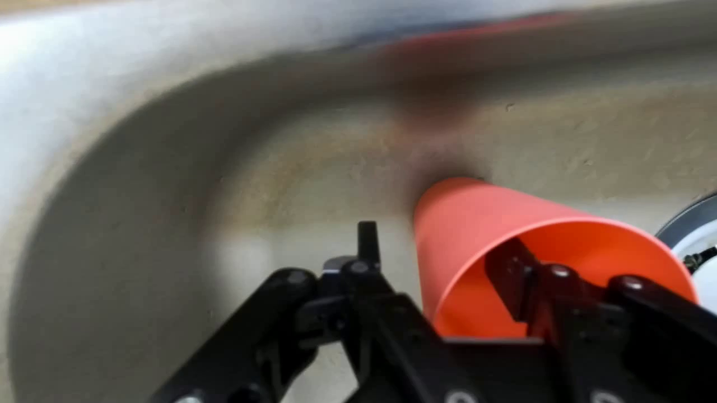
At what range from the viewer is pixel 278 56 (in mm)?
99

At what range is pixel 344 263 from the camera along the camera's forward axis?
0.434 ft

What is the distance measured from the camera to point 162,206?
0.194 metres

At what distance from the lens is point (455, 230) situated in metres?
0.168

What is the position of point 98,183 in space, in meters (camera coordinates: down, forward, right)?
(-0.006, 0.126, -0.080)

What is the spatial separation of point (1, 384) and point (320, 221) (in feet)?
0.606

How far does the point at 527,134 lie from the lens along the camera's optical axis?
270 mm

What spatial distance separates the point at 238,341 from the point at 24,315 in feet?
0.279

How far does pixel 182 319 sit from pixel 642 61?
31.3 cm

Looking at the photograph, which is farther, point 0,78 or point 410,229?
point 410,229

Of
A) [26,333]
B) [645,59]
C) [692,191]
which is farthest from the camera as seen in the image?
[692,191]

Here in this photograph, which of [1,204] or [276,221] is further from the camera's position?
[276,221]

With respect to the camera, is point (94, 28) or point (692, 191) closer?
point (94, 28)

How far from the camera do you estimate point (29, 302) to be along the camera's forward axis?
0.420 feet

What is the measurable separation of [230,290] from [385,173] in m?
0.133

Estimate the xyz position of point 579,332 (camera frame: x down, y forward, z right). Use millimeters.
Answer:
(28, 90, 48)

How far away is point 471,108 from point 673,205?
161 mm

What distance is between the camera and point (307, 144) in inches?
10.59

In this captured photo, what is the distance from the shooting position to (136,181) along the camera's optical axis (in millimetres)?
149

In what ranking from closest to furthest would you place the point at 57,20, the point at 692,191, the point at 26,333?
the point at 57,20 < the point at 26,333 < the point at 692,191

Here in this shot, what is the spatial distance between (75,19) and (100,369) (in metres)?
0.136

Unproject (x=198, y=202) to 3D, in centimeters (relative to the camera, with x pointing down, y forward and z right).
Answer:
(0.0, 24.6, -9.7)

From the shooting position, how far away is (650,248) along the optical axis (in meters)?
0.139
